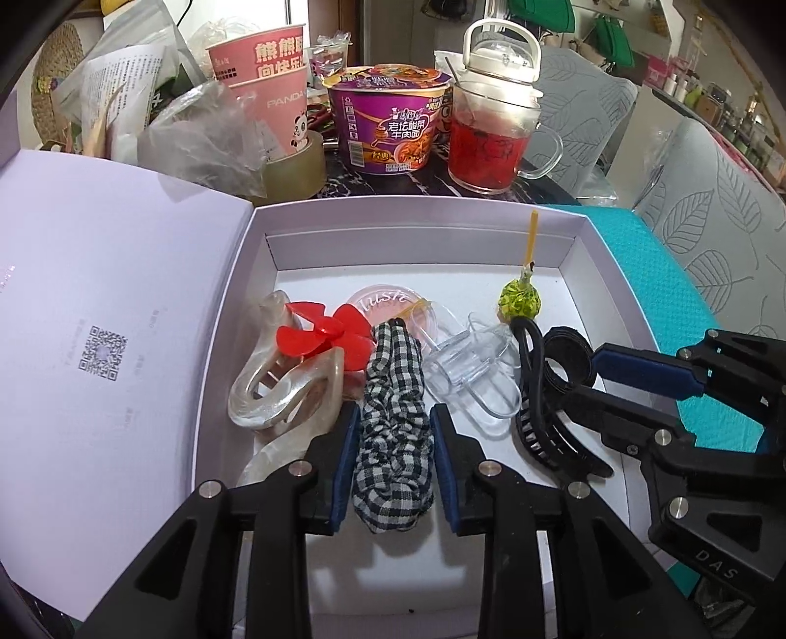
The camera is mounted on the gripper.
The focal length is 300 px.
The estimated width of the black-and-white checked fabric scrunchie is 24 millimetres.
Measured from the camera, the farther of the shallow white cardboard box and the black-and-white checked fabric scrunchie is the shallow white cardboard box.
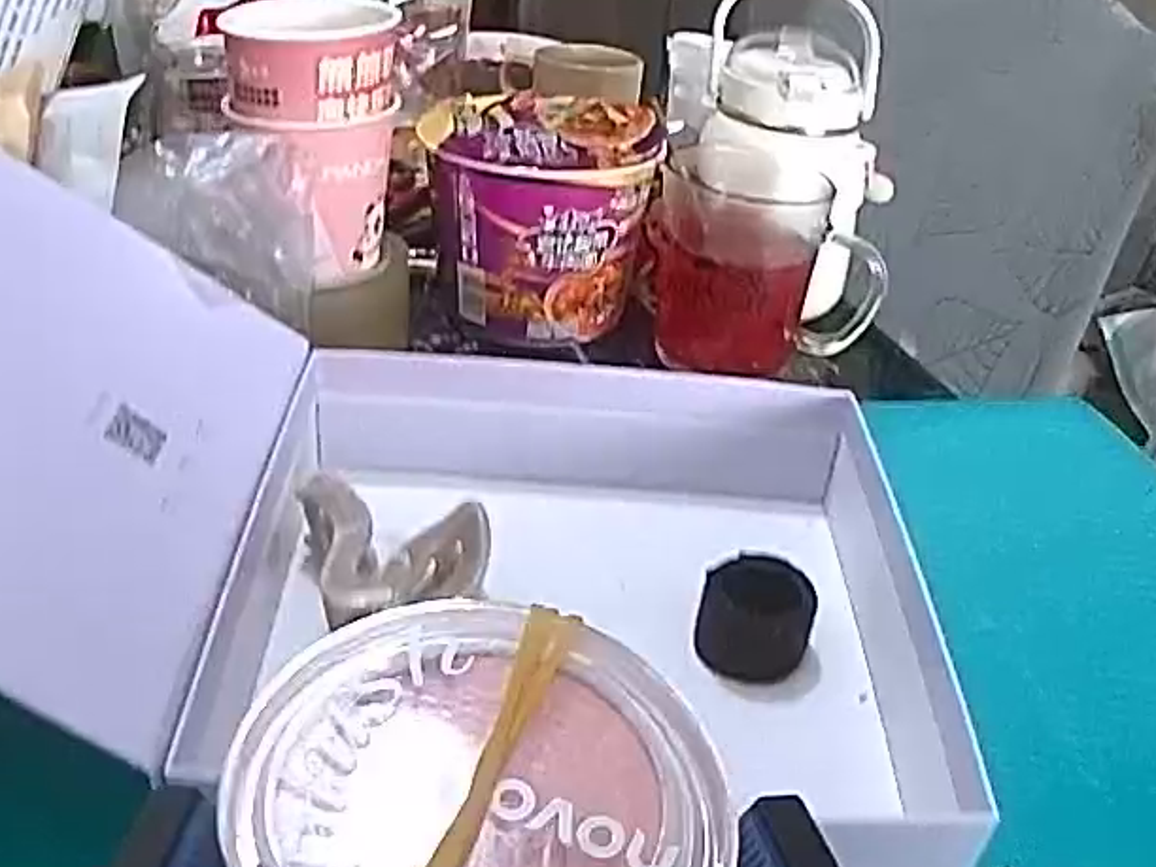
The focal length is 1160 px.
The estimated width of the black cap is 41 millimetres.
